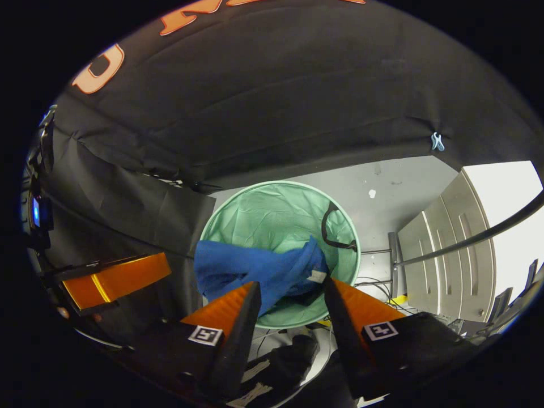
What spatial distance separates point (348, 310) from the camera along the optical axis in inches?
3.49

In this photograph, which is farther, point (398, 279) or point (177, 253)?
point (177, 253)

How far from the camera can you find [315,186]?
1.01 meters

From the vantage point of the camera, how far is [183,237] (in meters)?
0.95

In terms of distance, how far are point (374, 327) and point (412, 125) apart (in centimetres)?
101.7

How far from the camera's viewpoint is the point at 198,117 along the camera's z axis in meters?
0.60

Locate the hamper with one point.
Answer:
(279,207)

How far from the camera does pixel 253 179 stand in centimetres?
104.6

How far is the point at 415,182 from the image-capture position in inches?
29.90

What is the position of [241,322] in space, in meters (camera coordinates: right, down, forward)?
(-0.020, 0.080, 0.087)

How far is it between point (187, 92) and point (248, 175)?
2.008 feet

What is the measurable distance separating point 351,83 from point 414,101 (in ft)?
1.11

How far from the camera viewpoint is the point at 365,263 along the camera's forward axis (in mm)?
710

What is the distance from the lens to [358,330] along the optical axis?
6.6 cm

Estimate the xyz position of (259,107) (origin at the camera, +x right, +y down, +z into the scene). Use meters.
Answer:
(-0.054, -0.419, 0.606)

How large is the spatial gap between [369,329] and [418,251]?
25.10 inches

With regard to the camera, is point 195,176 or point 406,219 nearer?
point 406,219

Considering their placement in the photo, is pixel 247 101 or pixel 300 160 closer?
pixel 247 101
